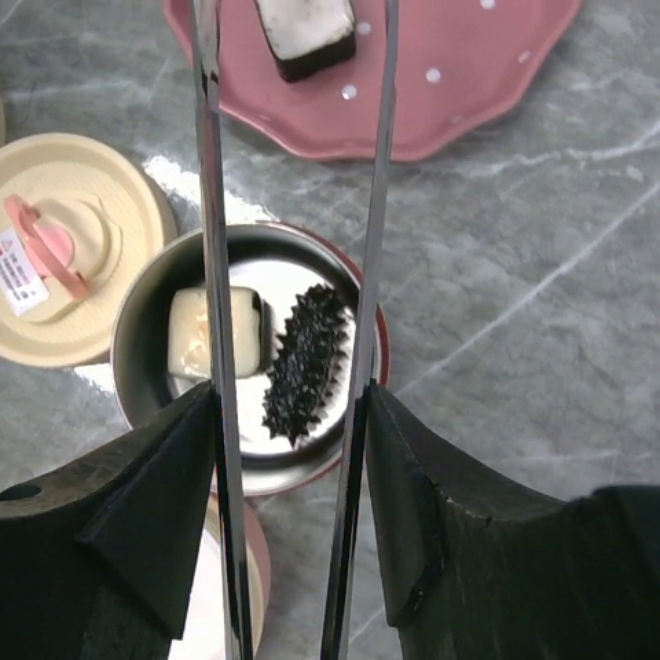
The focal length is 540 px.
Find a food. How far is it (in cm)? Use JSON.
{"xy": [308, 33], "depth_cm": 24.1}
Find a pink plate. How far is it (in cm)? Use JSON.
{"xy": [470, 54], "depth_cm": 25.8}
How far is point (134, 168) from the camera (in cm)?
25.9
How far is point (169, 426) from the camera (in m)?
0.107
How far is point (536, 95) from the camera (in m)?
0.264
